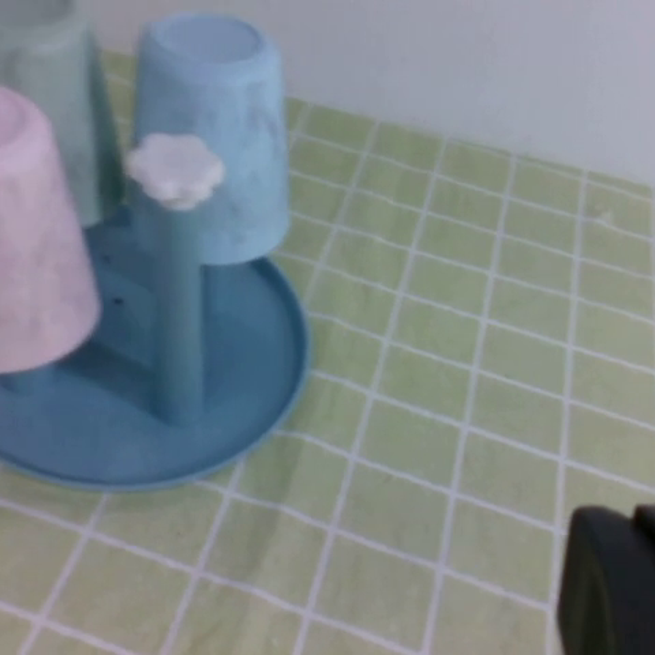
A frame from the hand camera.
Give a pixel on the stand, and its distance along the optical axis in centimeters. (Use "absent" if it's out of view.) (x=253, y=348), 42.2 centimetres
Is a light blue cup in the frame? yes
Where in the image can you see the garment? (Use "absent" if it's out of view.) absent
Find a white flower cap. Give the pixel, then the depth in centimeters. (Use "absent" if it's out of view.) (x=175, y=169), 28.3 centimetres
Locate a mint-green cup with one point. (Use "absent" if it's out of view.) (x=29, y=82)
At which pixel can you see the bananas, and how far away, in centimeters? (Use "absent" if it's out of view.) absent
